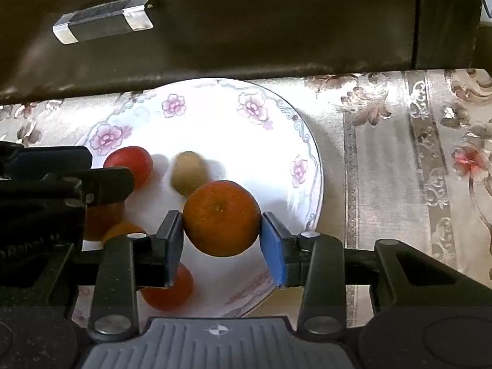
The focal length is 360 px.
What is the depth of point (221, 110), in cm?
24.6
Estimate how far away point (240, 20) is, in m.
0.24
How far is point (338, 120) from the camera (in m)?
0.23
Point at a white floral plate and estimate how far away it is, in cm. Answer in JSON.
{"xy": [255, 142], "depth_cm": 22.7}
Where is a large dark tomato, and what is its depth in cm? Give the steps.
Position in the image: (131, 157)
Edge pixels: (114, 151), (149, 176)
Apparent size = √((149 − 114)² + (176 − 151)²) = 43 px
True size ≈ 2.9 cm
Depth = focal length × true size ÷ apparent size = 360 × 2.9 ÷ 43 = 24.3 cm
